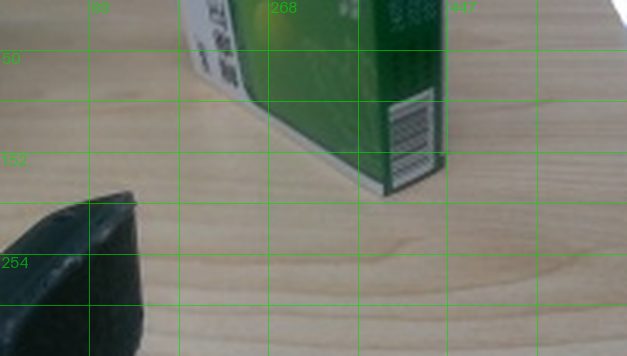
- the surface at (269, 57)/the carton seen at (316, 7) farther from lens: surface at (269, 57)
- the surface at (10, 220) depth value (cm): 23.5
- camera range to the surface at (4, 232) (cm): 22.9
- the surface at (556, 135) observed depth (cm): 25.1
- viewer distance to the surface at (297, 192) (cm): 23.5
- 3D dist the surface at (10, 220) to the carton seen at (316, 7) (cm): 12.7
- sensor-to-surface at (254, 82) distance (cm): 27.3
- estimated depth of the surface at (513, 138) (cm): 25.2
